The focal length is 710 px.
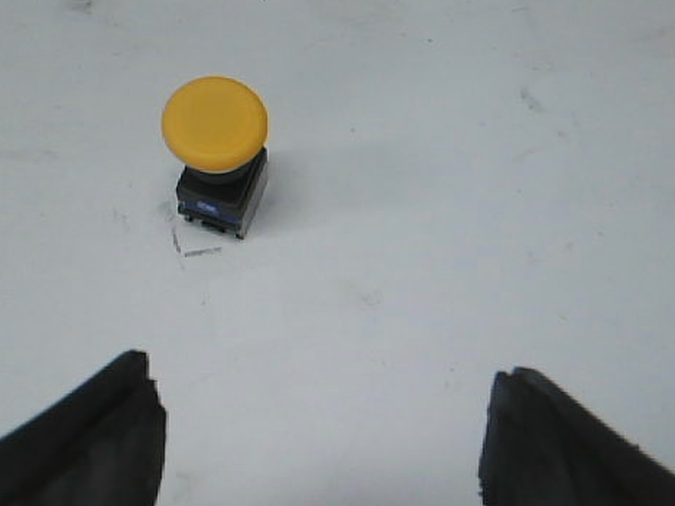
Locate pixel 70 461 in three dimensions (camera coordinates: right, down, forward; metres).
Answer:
(-0.031, 0.024, 0.083)

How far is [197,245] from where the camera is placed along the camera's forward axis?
31.9 cm

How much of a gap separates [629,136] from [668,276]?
0.07 metres

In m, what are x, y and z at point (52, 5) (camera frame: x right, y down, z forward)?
(-0.141, -0.122, 0.353)

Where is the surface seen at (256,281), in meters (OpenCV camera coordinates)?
(-0.036, 0.013, 0.316)

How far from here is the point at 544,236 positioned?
33.3cm

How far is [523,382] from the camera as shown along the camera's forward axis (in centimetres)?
11.0

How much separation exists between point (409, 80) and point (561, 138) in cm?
8.0

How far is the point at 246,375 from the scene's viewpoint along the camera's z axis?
0.992 ft

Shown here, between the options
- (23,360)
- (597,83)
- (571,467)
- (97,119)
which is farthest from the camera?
(597,83)

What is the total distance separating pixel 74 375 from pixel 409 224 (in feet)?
0.53

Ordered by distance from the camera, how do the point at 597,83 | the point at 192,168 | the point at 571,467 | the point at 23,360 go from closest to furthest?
the point at 571,467, the point at 192,168, the point at 23,360, the point at 597,83

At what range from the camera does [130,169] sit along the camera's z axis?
32.8 centimetres

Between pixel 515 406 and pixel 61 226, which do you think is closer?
pixel 515 406

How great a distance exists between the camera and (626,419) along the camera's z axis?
0.31m

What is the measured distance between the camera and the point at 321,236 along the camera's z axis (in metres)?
0.33

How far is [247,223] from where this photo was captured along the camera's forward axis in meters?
0.32

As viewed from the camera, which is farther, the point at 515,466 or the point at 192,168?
the point at 192,168

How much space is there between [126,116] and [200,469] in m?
0.17

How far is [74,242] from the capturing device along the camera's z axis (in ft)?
1.03

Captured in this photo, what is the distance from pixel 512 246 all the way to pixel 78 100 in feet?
0.71

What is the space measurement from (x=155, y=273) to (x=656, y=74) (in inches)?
10.65

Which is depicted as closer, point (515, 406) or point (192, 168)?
point (515, 406)
